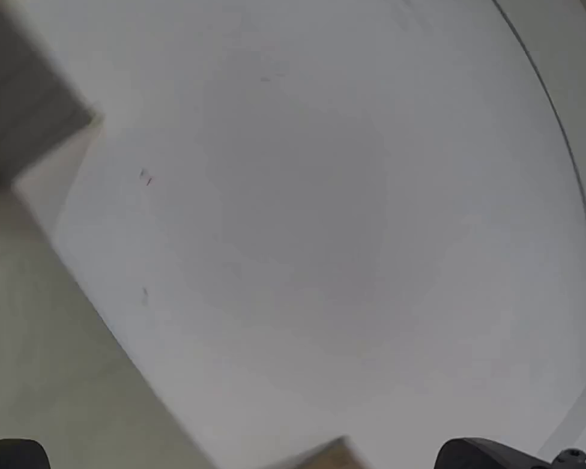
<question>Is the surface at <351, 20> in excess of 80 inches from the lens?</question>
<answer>No</answer>
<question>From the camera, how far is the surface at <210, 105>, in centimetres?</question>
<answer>110.8 centimetres</answer>
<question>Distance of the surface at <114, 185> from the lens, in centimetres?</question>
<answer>99.9 centimetres</answer>
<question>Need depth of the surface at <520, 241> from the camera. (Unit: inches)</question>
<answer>59.6 inches</answer>
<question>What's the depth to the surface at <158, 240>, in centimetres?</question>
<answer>103.9 centimetres</answer>
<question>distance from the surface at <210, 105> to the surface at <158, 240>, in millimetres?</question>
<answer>493 millimetres</answer>
